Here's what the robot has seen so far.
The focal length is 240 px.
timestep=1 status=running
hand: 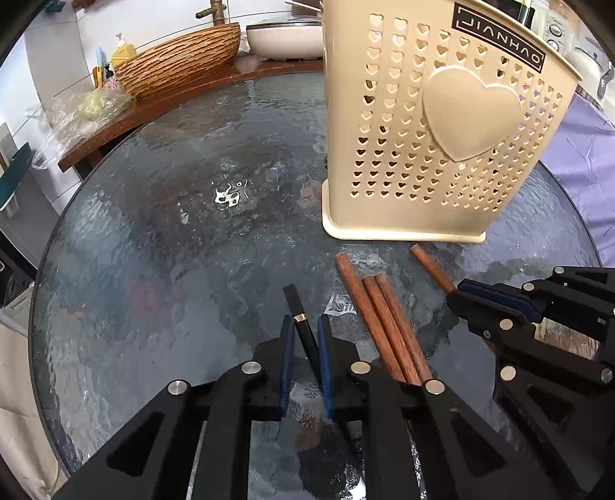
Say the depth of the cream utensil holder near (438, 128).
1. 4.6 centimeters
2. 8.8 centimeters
2
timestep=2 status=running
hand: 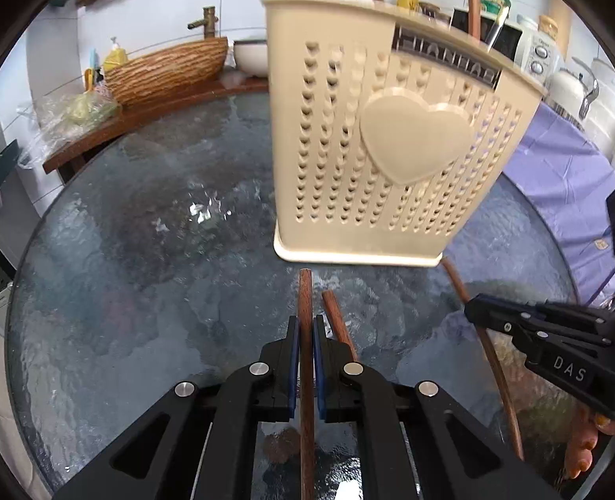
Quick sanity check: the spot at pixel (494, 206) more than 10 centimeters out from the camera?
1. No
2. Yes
2
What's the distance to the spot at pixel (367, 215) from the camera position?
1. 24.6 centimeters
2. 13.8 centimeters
2
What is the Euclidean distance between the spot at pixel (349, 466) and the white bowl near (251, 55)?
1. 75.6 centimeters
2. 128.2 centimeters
1
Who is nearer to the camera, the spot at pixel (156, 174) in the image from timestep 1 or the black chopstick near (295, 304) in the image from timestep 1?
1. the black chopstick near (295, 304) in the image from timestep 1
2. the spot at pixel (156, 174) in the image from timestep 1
1
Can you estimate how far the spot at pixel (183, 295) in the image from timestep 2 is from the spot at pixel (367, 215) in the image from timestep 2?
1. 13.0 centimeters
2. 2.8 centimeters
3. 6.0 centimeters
1
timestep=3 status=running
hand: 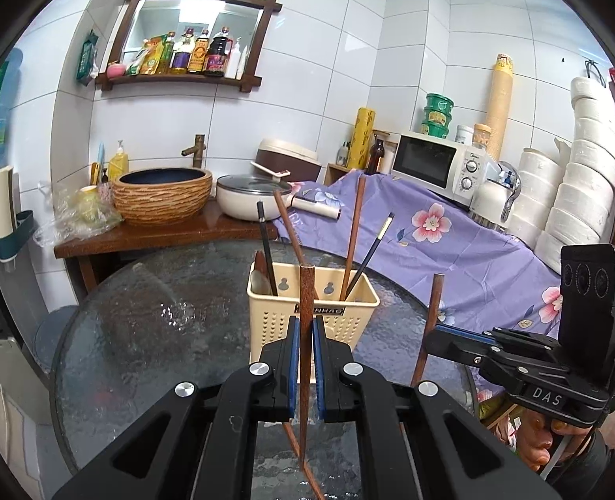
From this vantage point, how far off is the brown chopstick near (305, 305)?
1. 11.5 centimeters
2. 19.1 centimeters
1
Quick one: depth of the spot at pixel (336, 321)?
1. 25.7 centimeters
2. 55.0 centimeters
1
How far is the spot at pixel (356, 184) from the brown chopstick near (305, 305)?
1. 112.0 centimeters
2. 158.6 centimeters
1
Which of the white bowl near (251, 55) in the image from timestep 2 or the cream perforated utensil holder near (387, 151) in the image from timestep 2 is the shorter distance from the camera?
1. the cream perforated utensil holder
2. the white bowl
1
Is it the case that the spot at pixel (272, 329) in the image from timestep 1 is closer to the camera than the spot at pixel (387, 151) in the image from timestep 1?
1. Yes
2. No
2
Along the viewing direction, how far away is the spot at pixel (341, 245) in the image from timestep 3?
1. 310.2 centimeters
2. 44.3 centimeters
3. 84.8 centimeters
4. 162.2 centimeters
3
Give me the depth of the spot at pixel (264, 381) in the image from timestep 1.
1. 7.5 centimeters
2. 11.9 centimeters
1
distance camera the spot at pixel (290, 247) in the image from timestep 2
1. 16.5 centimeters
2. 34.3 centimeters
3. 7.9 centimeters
1
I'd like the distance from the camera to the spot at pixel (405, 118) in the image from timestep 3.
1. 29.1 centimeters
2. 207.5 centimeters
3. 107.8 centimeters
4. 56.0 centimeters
3
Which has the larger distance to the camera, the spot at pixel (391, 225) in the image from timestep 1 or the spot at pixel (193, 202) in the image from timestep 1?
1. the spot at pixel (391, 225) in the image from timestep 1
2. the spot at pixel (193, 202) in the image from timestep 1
2
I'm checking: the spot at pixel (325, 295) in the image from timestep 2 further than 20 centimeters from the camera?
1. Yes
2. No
2
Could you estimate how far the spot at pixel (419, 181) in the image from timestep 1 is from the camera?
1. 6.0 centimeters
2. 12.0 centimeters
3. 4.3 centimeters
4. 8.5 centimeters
2
